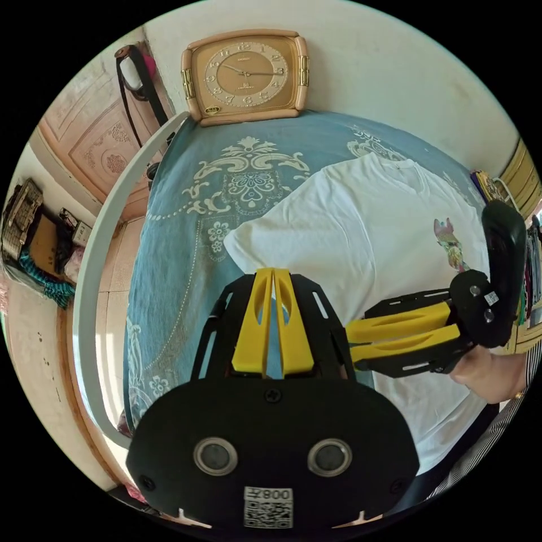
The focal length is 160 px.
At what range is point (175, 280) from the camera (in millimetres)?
280

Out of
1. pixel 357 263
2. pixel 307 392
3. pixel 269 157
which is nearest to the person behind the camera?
pixel 307 392

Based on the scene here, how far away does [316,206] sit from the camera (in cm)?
31.6

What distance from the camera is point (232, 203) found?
1.103 feet

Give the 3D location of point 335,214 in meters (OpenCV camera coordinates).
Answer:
(0.136, -0.130, 0.310)

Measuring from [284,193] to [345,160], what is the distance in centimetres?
26.1

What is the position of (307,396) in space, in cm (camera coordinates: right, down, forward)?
(1.3, 4.3, 4.6)

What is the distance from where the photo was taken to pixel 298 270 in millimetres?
277

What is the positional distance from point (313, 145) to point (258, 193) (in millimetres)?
298

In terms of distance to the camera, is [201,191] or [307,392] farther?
[201,191]

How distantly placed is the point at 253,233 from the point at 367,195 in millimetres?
302

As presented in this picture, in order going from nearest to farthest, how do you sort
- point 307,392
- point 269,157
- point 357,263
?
point 307,392
point 357,263
point 269,157

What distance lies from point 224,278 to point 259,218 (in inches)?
5.70

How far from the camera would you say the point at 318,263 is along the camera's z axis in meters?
0.280

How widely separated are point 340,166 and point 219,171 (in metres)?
0.335

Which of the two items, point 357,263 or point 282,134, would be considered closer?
point 357,263

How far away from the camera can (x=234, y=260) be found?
0.288 m

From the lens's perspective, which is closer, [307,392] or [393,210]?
[307,392]

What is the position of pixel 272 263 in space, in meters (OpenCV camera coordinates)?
(0.001, -0.021, 0.282)

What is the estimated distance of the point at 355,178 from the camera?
0.342 meters

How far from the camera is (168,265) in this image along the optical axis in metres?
0.290

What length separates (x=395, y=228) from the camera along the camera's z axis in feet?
0.990

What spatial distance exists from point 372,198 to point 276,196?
0.242 m
